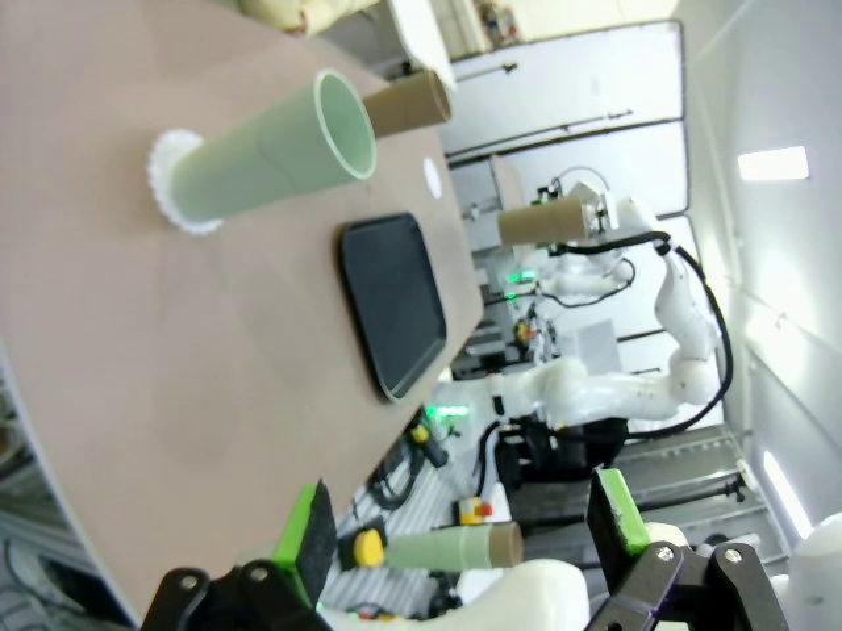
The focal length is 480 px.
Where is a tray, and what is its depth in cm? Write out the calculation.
Location: (396, 303)
Endpoints: (371, 220), (416, 382)
Size in the image = √((416 − 371)² + (382 − 220)²) = 168 px
Real size ≈ 26.2 cm
Distance from the camera = focal length × real size / size in the image = 480 × 26.2 / 168 = 74.9 cm
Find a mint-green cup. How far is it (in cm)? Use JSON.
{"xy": [271, 159], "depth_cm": 31.9}
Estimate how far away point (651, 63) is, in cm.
337.8
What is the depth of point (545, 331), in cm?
293.1
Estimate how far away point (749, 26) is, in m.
2.321
